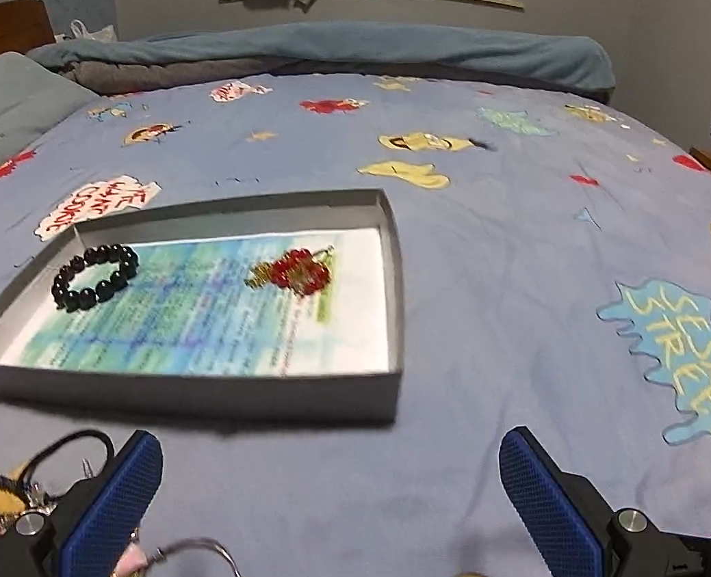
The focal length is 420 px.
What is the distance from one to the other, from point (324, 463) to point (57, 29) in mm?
2208

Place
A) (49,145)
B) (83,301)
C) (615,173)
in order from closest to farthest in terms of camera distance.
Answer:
(83,301) < (615,173) < (49,145)

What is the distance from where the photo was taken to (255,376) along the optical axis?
0.571ft

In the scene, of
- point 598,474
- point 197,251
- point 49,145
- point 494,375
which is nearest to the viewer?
point 598,474

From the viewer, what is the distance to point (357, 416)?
7.40 inches

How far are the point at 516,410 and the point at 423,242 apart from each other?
16.7 centimetres

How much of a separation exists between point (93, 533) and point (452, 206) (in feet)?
1.218

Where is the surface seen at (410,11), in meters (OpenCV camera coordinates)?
(0.314, -1.479, 1.887)

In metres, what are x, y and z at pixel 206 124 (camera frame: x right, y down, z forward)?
(-0.261, -0.297, 0.681)

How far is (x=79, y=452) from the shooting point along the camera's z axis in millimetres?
172

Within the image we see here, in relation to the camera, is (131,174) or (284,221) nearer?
(284,221)

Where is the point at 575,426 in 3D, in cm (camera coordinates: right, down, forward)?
(11.3, 6.7, 18.4)

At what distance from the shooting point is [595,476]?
0.159m

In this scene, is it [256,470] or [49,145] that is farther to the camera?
[49,145]

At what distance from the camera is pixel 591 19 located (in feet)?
5.728

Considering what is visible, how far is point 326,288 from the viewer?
280 millimetres

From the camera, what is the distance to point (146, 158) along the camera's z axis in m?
0.556

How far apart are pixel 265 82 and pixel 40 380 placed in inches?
38.92

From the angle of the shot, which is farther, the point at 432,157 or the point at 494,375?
the point at 432,157

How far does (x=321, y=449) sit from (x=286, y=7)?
2.356 metres

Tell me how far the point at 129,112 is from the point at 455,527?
1.011m

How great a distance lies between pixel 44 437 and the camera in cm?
17.7

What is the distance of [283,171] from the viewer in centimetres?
46.7
